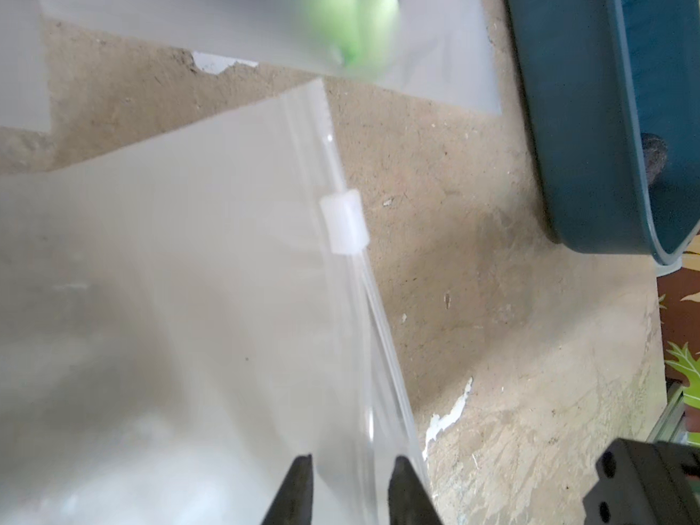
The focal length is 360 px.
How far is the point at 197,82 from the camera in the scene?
139 mm

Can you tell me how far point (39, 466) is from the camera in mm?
106

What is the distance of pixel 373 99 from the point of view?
0.19 meters

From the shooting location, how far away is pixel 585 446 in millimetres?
327

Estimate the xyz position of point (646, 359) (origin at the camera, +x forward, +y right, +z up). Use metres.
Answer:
(0.442, 0.376, -0.116)

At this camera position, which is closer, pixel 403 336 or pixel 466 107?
pixel 403 336

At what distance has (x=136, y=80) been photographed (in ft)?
0.42

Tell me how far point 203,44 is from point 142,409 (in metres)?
0.13

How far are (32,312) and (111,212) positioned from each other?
3.6cm

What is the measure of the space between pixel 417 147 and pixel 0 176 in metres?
0.18

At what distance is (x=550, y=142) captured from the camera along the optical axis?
273 millimetres

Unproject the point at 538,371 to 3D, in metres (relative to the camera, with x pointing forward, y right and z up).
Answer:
(0.281, 0.151, -0.082)

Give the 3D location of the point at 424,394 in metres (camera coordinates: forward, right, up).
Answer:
(0.203, 0.043, -0.071)

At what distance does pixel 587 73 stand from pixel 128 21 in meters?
0.26

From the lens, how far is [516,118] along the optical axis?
0.28 metres

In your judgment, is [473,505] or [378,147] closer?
[378,147]

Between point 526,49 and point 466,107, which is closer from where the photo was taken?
point 466,107

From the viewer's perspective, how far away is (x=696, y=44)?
0.35m

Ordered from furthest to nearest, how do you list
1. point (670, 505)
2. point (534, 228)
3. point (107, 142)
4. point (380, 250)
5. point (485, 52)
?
point (534, 228)
point (485, 52)
point (380, 250)
point (107, 142)
point (670, 505)

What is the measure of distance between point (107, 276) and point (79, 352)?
24 millimetres

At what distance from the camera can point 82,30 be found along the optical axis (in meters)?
0.12

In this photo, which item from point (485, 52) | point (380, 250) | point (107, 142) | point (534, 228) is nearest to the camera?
point (107, 142)

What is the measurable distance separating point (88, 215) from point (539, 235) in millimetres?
296
